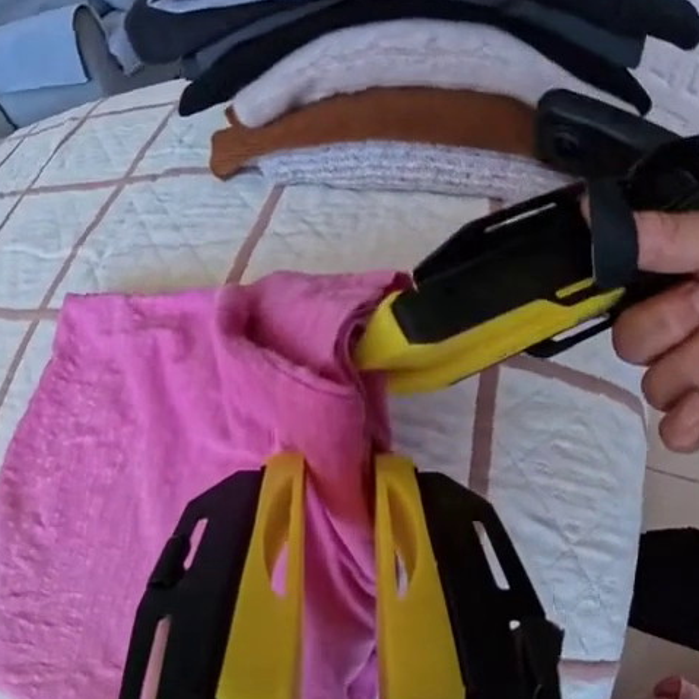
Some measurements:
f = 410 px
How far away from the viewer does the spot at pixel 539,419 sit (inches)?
That's 13.6 in.
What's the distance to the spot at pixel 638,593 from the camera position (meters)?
I'd estimate 0.491 m.
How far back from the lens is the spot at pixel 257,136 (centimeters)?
Approximately 46.4 cm.
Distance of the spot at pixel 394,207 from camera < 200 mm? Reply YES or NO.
NO
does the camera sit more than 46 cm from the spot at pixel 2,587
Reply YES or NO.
NO
